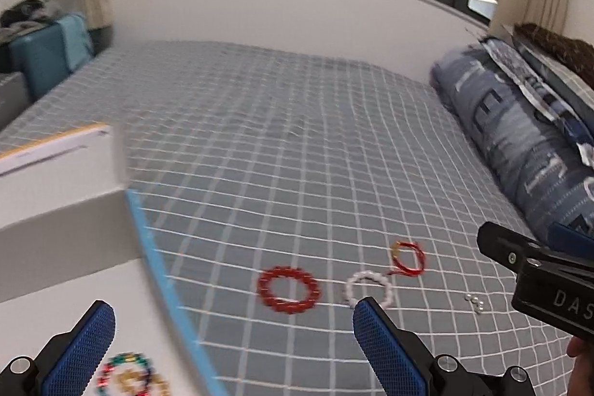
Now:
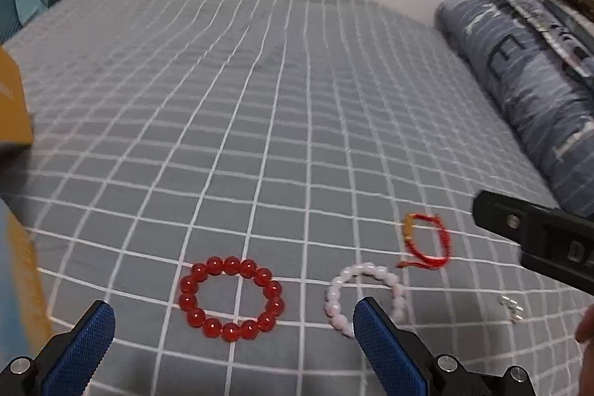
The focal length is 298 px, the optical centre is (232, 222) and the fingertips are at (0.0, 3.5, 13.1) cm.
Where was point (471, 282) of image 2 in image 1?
[441, 285]
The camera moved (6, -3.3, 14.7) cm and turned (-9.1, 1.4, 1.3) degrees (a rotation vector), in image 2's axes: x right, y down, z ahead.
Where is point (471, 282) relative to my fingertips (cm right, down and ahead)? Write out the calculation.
Match in image 1: (441, 285)
Lens distortion: noticeable, but triangulation still works here
With the camera's turn undone = (441, 285) rotated by (9.1, -1.4, -1.3) degrees = (427, 232)
Disparity in y = 232 - 282 = -50 px
Pixels from centre = 232 - 222 = 10 px
Depth = (focal length * move down - pixels from centre * move ahead) / disparity = (298 * (-3.3) - 10 * 14.7) / (-50) = (-983.4 - 147) / (-50) = -1130.4 / (-50) = 22.6 cm
Right of the camera: about 24.3 cm
Down from the camera: about 6.1 cm
Offset = (right, down, depth) - fingertips = (24.3, 6.1, 22.6) - (0.0, 3.5, 13.1) = (24.3, 2.6, 9.5) cm
Between the fingers? no
